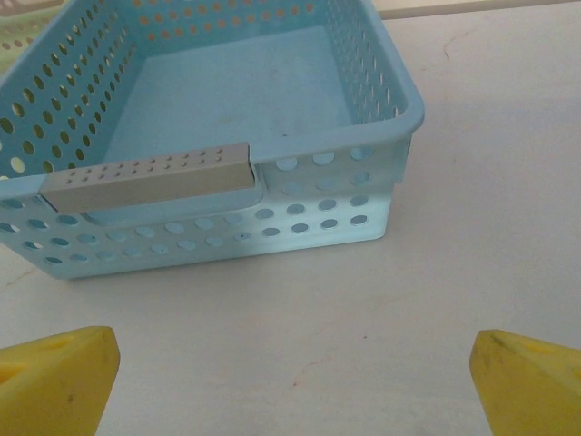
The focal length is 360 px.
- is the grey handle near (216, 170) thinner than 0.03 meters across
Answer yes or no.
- yes
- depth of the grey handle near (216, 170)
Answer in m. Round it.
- 0.13 meters
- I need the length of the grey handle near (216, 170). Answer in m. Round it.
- 0.08 meters
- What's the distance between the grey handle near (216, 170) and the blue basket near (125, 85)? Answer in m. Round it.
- 0.25 meters
